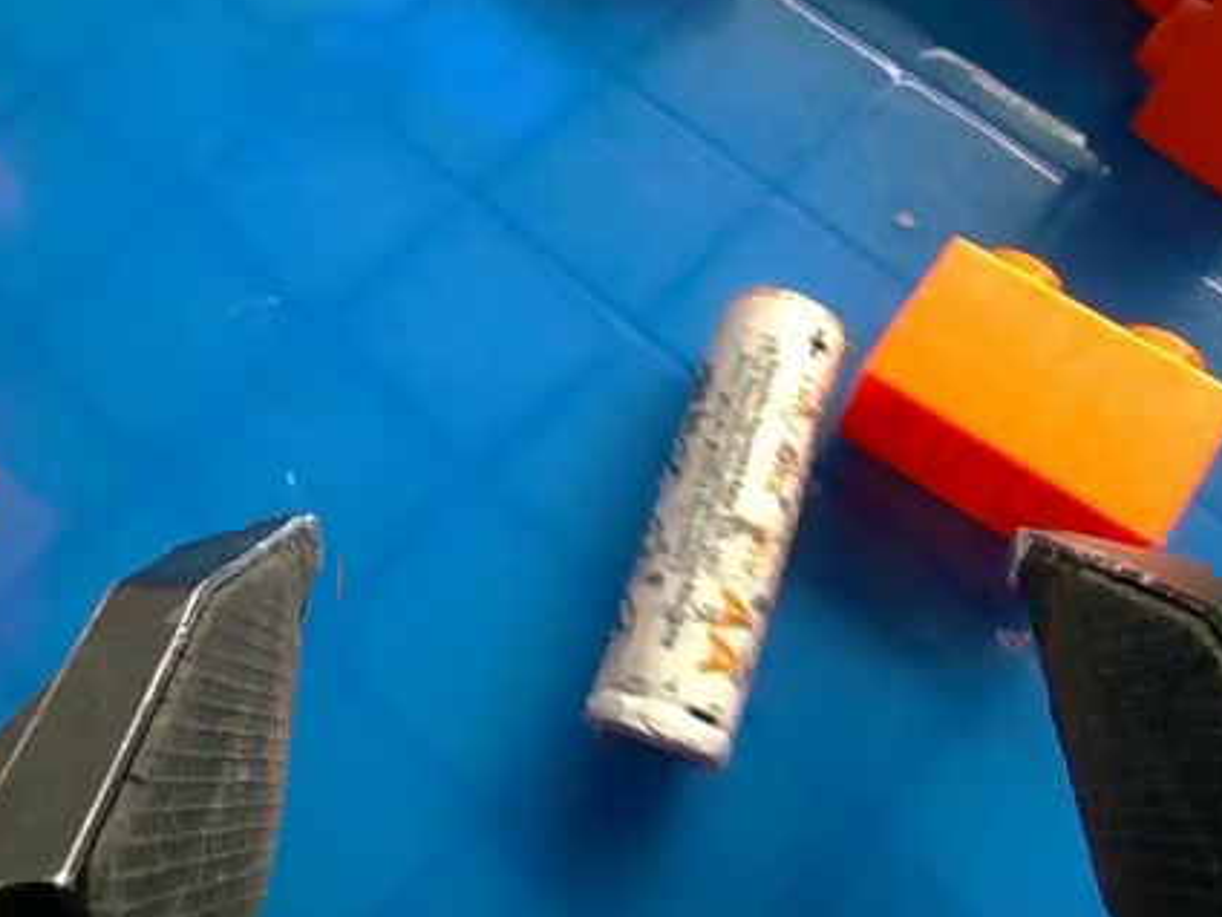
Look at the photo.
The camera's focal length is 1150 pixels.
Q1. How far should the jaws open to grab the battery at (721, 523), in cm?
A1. Around 1.3 cm, I'd say.

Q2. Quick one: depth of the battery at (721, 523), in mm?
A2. About 107 mm.

